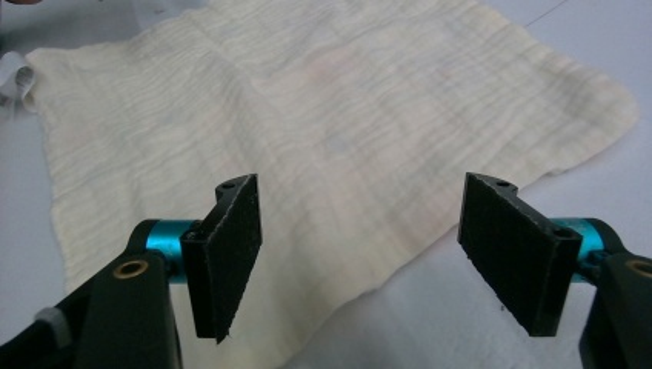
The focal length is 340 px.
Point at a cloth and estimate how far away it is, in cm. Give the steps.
Location: (308, 116)
Opposite edges: (58, 235), (612, 81)
Apparent size = √((612 - 58)² + (235 - 81)²) = 575 px
Physical size ≈ 29.8 cm
Depth = focal length × physical size / apparent size = 340 × 29.8 / 575 = 17.6 cm
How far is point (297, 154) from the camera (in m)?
0.18
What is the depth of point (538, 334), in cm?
7.1
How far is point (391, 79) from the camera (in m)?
0.20
